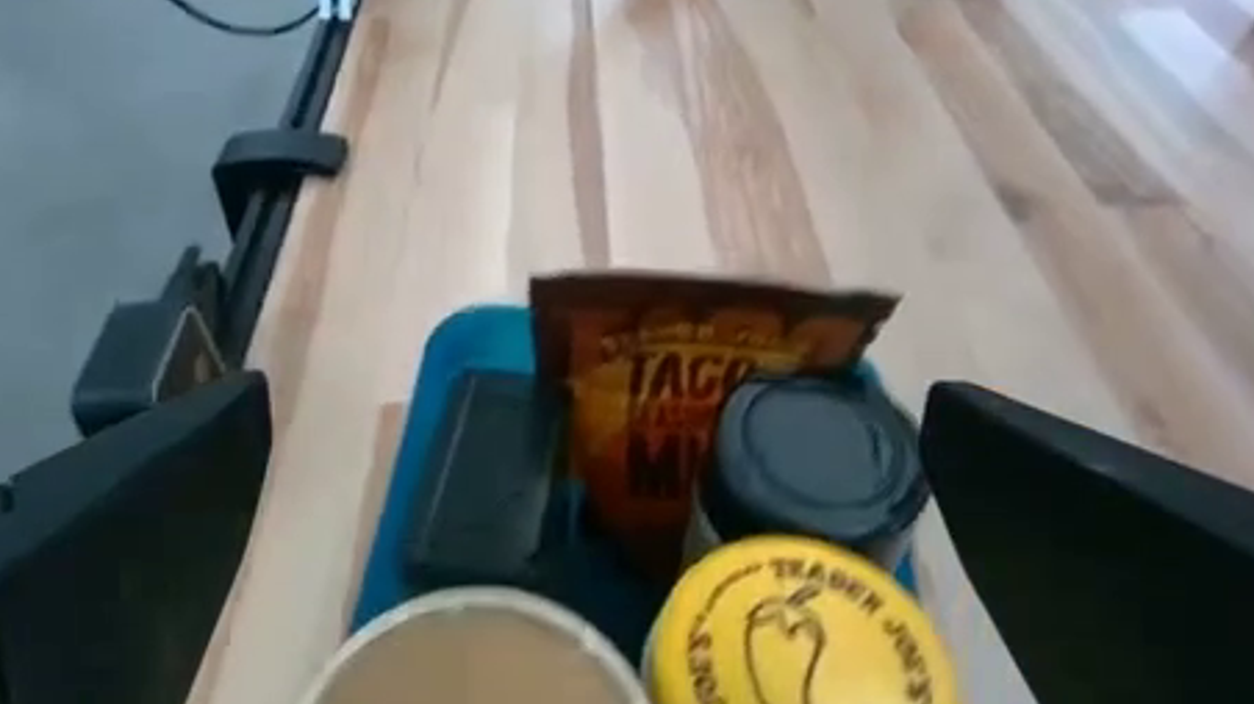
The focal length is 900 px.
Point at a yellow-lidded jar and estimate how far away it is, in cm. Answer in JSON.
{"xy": [800, 669], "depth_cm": 14.2}
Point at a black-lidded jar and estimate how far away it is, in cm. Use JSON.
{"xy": [811, 467], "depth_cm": 17.6}
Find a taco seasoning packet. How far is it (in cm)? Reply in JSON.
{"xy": [650, 339], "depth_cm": 21.5}
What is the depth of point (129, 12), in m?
2.379
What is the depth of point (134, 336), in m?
0.281
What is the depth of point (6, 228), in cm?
171.9
